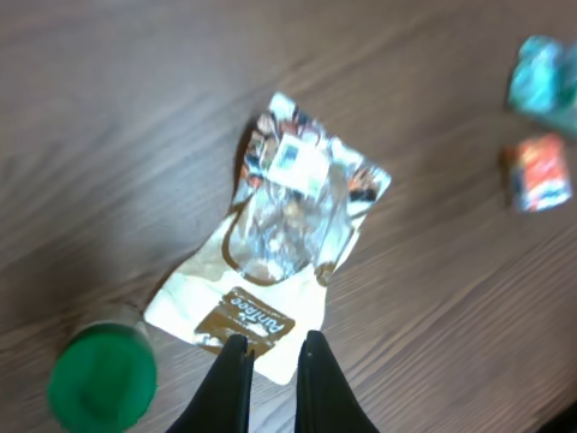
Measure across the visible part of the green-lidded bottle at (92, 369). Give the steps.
True span ≈ 6.1 cm
Edge pixels: (53, 369), (155, 369)
Apparent span = 155 - 53 = 102 px
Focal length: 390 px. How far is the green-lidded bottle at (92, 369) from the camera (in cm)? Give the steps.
Distance from the camera = focal length × true span / apparent span = 390 × 6.1 / 102 = 23.3 cm
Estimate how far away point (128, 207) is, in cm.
32.6
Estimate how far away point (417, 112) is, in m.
0.402
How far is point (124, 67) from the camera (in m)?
0.323
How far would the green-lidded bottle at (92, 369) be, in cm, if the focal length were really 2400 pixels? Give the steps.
Distance from the camera = focal length × true span / apparent span = 2400 × 6.1 / 102 = 143.5 cm
